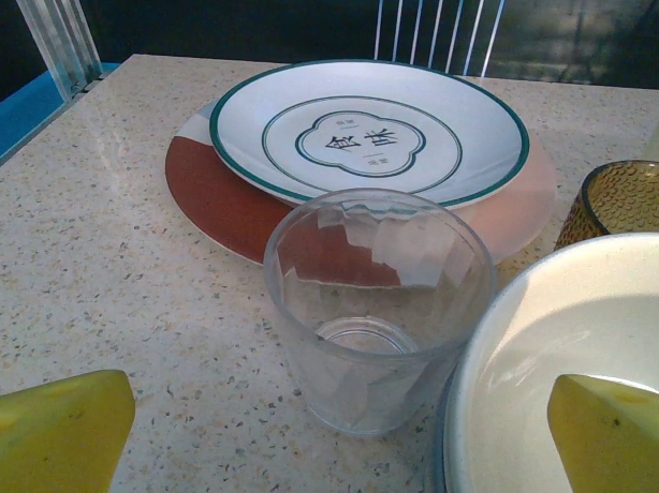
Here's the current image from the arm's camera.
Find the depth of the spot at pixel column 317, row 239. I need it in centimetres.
Estimated at 16.6cm.
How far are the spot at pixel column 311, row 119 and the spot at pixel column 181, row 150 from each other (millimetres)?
Roughly 93mm.
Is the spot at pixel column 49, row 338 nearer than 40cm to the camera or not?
yes
